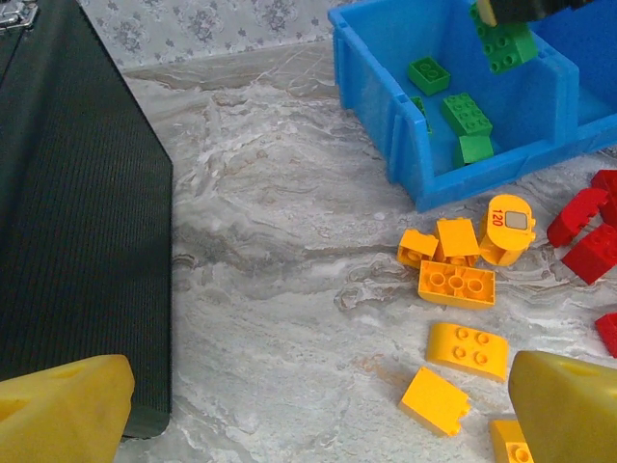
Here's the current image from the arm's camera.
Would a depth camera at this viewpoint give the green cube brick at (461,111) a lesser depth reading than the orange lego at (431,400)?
no
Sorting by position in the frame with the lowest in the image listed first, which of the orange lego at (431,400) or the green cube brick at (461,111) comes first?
the orange lego
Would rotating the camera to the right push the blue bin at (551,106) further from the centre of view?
no
